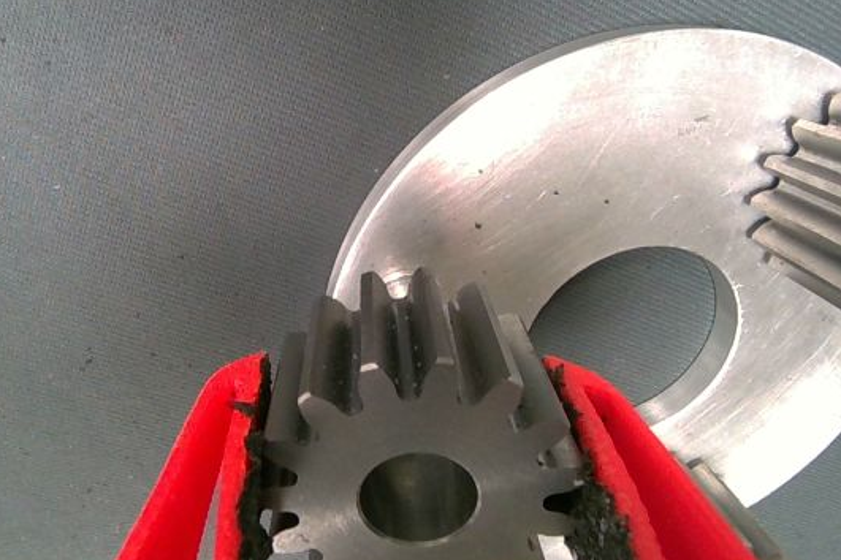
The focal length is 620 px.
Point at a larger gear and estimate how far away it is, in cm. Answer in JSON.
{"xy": [418, 442], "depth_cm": 7.4}
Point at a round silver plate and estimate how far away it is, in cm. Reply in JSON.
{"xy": [612, 144], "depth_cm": 12.2}
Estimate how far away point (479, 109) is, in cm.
11.8
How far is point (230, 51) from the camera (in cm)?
11.4
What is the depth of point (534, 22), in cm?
11.8
